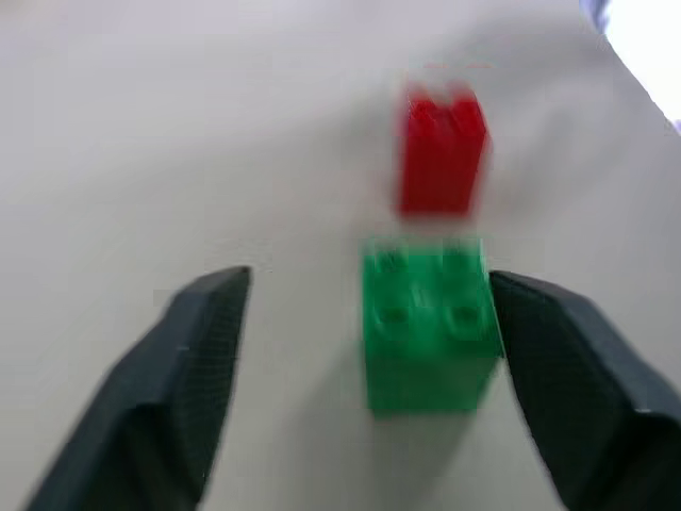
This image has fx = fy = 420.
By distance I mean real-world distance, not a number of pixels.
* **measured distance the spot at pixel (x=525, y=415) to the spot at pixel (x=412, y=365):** 3 centimetres.
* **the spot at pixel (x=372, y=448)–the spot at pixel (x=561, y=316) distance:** 7 centimetres.
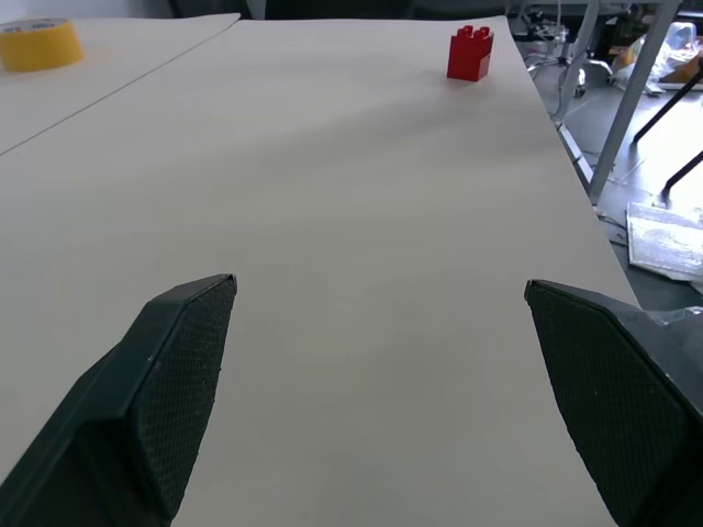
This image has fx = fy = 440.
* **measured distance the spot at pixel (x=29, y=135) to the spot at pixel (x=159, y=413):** 39 centimetres.
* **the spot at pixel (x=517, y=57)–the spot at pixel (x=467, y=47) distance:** 10 centimetres.
